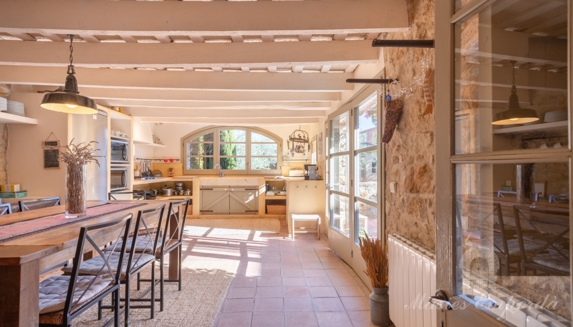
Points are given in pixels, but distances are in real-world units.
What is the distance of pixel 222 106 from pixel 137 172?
308cm

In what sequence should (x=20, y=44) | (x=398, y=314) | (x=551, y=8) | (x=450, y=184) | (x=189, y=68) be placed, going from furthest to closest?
(x=189, y=68) → (x=20, y=44) → (x=398, y=314) → (x=450, y=184) → (x=551, y=8)

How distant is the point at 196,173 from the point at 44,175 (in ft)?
12.9

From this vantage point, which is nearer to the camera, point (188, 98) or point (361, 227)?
point (361, 227)

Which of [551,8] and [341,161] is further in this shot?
[341,161]

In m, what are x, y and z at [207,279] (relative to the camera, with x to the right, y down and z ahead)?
(-0.88, 1.28, 3.22)

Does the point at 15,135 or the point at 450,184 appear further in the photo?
the point at 15,135

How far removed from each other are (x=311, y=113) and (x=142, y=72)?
121 inches

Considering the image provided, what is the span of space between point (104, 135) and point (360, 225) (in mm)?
4131

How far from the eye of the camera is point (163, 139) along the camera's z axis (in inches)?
305

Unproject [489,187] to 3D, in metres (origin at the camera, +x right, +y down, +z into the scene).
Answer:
(0.57, 0.07, 0.81)

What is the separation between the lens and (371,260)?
2340mm

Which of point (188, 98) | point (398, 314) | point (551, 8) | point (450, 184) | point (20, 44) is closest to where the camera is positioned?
point (551, 8)

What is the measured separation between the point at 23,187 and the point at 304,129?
5.62 meters

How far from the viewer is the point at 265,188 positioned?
283 inches

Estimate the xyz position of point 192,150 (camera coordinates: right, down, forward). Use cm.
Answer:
(-252, -34, 783)

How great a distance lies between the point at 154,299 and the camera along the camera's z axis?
2.39m

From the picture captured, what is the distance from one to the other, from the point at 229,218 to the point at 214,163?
160 cm

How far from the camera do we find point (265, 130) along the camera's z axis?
25.5ft

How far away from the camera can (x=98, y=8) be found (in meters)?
2.16

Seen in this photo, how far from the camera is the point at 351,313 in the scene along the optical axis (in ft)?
8.09

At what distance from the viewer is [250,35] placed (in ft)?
8.76

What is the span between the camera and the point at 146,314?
8.02 ft
